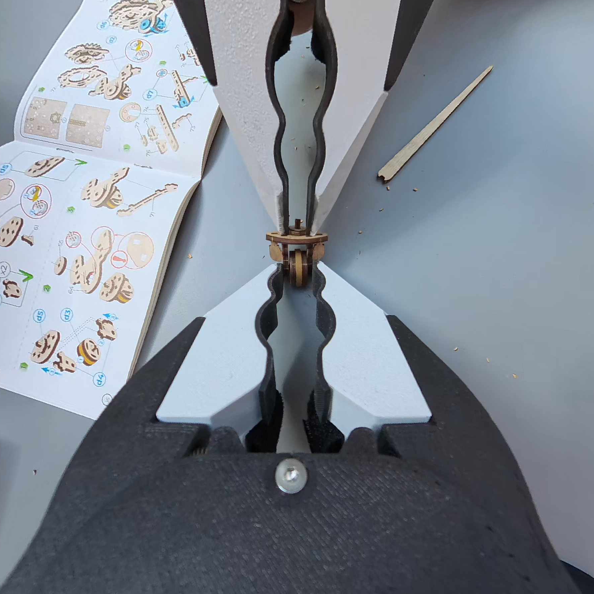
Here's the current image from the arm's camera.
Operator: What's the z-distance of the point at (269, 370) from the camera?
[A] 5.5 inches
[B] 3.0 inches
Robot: B
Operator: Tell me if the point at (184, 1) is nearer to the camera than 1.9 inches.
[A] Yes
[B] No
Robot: B
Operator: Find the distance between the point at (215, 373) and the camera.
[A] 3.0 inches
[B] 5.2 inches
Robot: A
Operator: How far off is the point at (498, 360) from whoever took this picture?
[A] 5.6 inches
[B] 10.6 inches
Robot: A
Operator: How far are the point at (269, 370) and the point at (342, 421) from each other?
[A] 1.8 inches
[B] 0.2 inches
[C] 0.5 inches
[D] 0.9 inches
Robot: D
